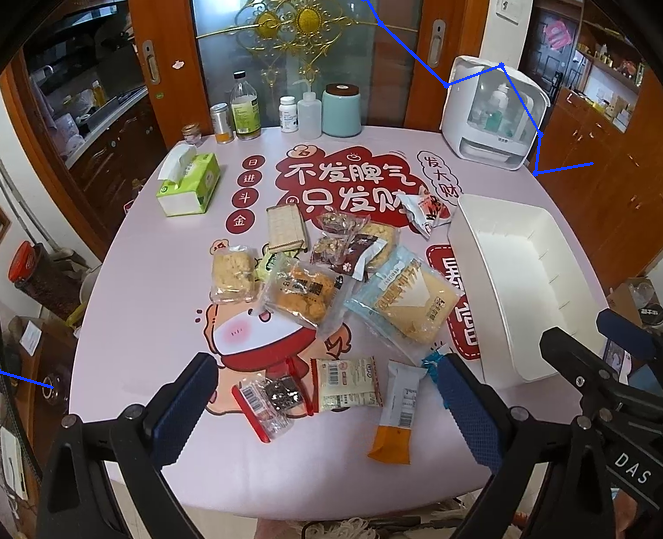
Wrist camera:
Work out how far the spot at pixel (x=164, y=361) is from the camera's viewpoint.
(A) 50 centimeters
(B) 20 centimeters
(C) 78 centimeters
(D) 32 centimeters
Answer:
D
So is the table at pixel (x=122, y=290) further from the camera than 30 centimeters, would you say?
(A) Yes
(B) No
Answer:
A
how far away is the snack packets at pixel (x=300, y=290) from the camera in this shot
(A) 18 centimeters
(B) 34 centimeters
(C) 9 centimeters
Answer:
B
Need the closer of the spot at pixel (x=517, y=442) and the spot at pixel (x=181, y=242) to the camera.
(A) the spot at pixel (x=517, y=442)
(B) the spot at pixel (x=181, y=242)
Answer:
A
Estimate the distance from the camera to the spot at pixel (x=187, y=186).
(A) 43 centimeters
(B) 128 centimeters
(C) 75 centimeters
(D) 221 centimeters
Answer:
A
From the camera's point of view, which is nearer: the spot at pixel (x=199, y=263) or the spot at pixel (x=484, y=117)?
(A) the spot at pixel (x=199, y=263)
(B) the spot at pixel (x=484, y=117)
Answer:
A
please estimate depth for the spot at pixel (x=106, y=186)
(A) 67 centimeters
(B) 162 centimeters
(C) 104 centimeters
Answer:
C
